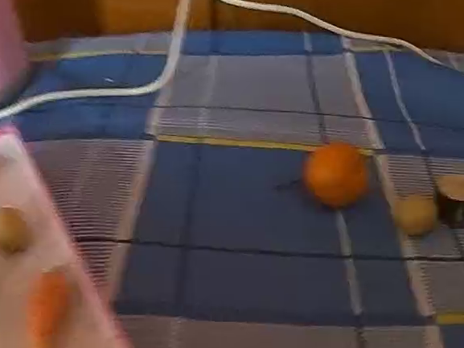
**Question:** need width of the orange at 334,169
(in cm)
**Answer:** 4.1 centimeters.

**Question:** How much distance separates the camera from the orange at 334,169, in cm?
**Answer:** 29.8 centimeters.

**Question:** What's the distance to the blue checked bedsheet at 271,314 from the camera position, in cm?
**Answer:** 25.4 centimeters.

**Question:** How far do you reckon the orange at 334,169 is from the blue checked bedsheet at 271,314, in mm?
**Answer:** 101 millimeters.

